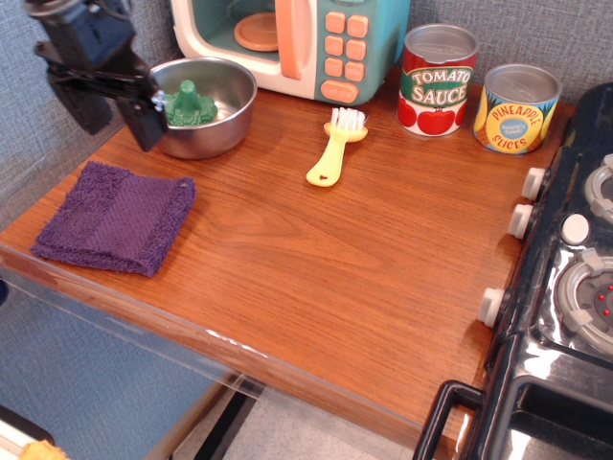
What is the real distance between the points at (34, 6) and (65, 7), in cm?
2.0
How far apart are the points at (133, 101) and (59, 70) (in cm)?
7.4
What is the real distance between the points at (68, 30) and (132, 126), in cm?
7.2
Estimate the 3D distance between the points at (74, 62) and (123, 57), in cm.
3.2
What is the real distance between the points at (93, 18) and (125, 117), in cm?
6.4
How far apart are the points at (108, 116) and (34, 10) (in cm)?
11.4
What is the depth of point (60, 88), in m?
0.409
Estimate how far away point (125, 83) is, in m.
0.395
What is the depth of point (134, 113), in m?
0.385
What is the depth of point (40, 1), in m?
0.345
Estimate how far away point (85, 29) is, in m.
0.363
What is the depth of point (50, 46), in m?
0.408
